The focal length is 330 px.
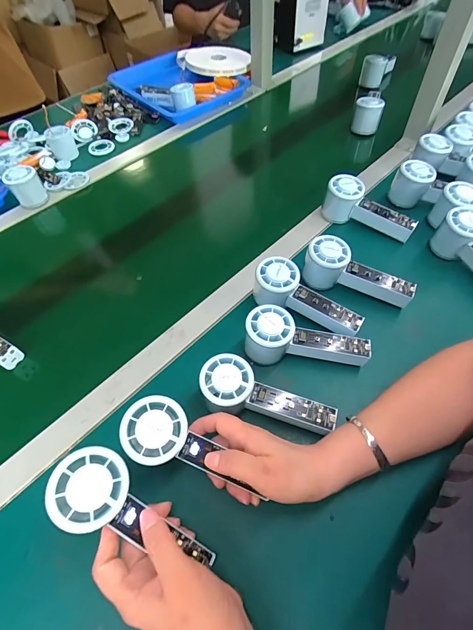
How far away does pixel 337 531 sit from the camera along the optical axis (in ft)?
1.050

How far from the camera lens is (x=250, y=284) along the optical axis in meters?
0.504

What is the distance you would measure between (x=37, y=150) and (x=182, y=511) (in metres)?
0.790

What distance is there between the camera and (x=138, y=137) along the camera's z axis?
2.487 feet

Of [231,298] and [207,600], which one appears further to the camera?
[231,298]

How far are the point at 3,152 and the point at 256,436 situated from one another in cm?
81.5

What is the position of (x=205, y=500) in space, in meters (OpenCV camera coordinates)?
(-0.032, 0.192, 0.337)

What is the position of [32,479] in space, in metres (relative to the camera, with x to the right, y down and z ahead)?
(-0.221, 0.178, 0.354)

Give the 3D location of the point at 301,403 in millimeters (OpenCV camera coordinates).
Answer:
(71, 97, 356)

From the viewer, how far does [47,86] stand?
195.2cm

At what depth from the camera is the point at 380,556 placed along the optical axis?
30.4 centimetres

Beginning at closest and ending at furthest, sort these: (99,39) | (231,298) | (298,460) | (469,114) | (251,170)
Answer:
(298,460)
(231,298)
(469,114)
(251,170)
(99,39)

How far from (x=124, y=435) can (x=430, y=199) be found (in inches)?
24.14

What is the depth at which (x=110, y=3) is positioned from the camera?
5.883ft

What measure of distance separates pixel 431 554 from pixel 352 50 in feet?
5.030

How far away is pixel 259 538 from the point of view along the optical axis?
1.064 ft

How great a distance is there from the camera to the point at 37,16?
1898mm

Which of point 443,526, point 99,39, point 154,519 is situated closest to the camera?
point 443,526

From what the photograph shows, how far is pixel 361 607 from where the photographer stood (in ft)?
0.939

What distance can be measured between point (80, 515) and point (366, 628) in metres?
0.257

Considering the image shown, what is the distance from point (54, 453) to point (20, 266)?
3.010ft

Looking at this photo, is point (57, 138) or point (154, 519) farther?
point (57, 138)
